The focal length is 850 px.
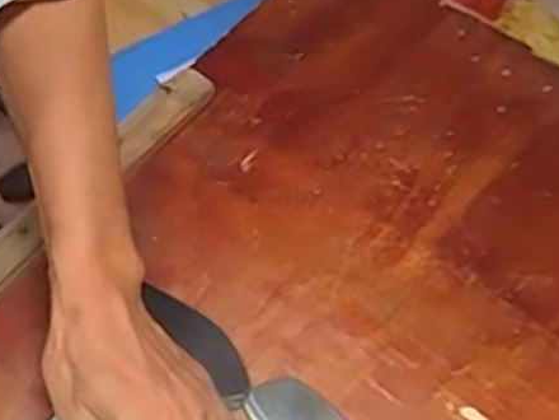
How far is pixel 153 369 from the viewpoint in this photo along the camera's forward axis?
45.6cm

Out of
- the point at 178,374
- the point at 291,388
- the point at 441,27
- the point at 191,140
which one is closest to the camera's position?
the point at 178,374

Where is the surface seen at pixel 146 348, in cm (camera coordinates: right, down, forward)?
(-7.3, 7.6, 46.5)

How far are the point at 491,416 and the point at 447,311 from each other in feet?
0.241

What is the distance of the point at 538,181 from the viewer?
2.154 feet

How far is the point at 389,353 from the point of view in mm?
574

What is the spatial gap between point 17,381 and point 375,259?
0.841 feet

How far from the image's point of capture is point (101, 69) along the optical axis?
480 mm

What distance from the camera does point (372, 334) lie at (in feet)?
1.903

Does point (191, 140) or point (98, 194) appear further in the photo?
point (191, 140)

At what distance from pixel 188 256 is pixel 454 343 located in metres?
0.187

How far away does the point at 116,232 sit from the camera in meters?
0.481

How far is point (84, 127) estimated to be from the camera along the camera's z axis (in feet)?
1.548

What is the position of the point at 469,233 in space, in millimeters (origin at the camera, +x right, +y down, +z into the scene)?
(135, 17, 625)

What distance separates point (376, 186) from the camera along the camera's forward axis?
63.7 cm

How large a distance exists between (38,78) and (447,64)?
36.0 centimetres

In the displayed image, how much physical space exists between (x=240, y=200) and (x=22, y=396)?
20.3 centimetres

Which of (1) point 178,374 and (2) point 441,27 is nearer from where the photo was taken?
(1) point 178,374

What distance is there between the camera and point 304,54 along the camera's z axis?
0.690 metres

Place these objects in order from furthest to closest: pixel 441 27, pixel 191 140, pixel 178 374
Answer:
pixel 441 27 → pixel 191 140 → pixel 178 374

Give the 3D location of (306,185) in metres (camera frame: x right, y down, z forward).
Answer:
(0.019, -0.018, 0.629)

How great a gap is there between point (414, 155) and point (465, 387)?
0.584 feet

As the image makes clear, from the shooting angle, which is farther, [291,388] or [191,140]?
[191,140]
